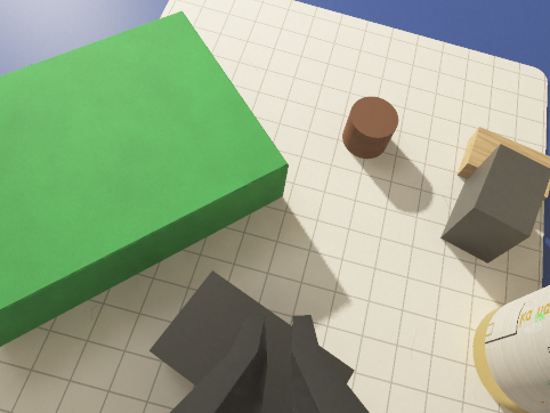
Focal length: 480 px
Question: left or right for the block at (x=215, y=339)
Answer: left

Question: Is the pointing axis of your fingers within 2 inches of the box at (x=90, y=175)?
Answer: no

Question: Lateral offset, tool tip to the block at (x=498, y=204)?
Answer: right by 4.3 inches

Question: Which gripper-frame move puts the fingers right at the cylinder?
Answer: right by 1.9 inches, up by 3.0 inches, forward by 5.1 inches

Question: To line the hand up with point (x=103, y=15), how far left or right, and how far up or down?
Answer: left by 5.1 inches, up by 6.0 inches

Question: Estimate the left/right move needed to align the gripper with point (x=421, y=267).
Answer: right by 3.1 inches

